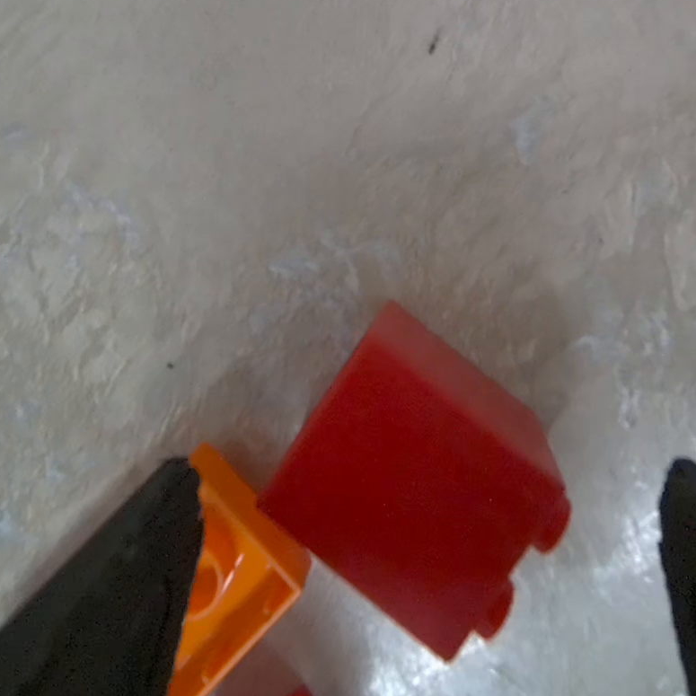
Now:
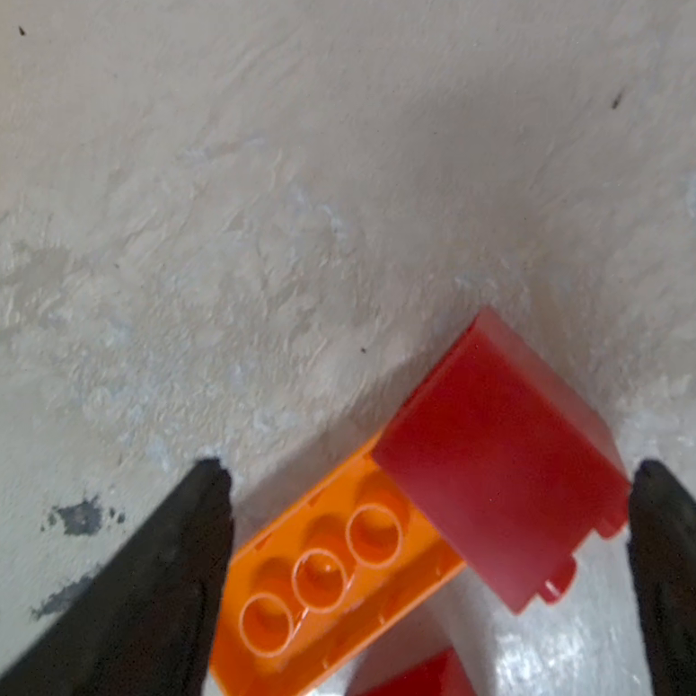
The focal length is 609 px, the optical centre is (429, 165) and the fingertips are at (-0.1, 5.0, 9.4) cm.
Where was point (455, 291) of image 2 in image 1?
[271, 282]
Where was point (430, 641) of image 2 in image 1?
[278, 685]
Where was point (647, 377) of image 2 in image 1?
[491, 348]
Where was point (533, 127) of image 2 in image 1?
[343, 84]
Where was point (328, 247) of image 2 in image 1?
[116, 250]
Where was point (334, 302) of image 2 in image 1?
[130, 314]
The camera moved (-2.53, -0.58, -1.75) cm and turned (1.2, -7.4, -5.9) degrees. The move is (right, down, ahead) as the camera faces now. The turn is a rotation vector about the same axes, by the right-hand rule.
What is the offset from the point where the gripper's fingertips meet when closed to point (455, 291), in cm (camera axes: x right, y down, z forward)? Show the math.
Same point in image 1: (271, 282)
Lens distortion: small
With the camera's turn undone = (271, 282) rotated by (-1.2, 7.4, 5.9) degrees = (341, 280)
Parallax in x = 341 - 455 = -114 px
Pixels from centre = 341 - 429 = -88 px
Depth = (focal length * move right - pixels from centre * move ahead) / parallax = (609 * (-2.53) - (-88) * (-1.75)) / (-114) = (-1540.77 - 154) / (-114) = -1694.77 / (-114) = 14.9 cm
Right of the camera ≈ 0.6 cm
Down from the camera ≈ 2.9 cm
Offset = (right, down, depth) - fingertips = (0.6, 2.9, 14.9) - (-0.1, 5.0, 9.4) = (0.7, -2.1, 5.5) cm
Between the fingers? no
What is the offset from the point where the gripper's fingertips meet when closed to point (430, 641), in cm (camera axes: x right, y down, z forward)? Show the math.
Same point in image 1: (278, 685)
Lens distortion: small
With the camera's turn undone = (278, 685) rotated by (-1.2, 7.4, 5.9) degrees = (305, 678)
Parallax in x = 305 - 430 = -125 px
Pixels from centre = 305 - 429 = -124 px
Depth = (focal length * move right - pixels from centre * move ahead) / parallax = (609 * (-2.53) - (-124) * (-1.75)) / (-125) = (-1540.77 - 217) / (-125) = -1757.77 / (-125) = 14.1 cm
Right of the camera ≈ 0.0 cm
Down from the camera ≈ 10.4 cm
Offset = (right, down, depth) - fingertips = (0.0, 10.4, 14.1) - (-0.1, 5.0, 9.4) = (0.1, 5.4, 4.7) cm
Between the fingers? no
